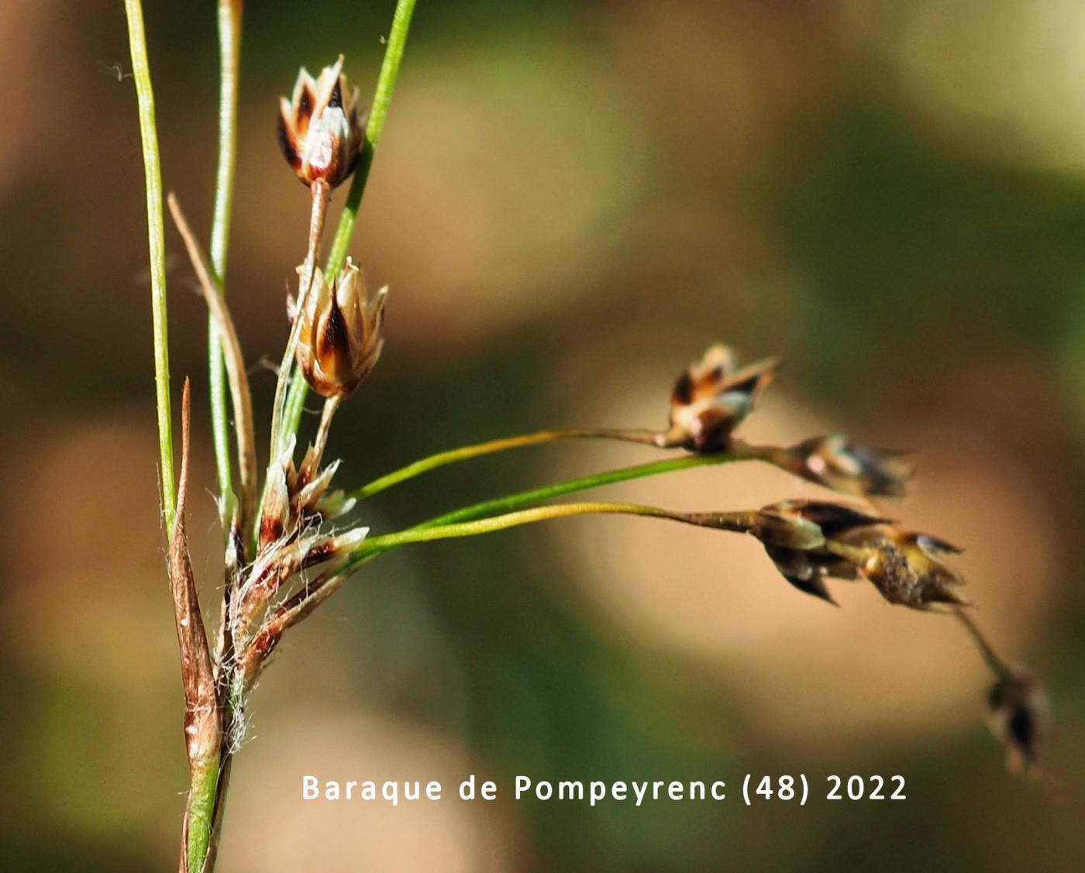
**depth from camera for the seed capsule @ (x=341, y=332)**
3.5 cm

**Okay, and how long is the slender green stem @ (x=548, y=514)?**
1.1 cm

**Camera-to-pale green stalk @ (x=497, y=448) range?**
3.9 cm

**how far is the seed capsule @ (x=341, y=332) from the slender green stem @ (x=548, y=514) in real life**
0.7 cm

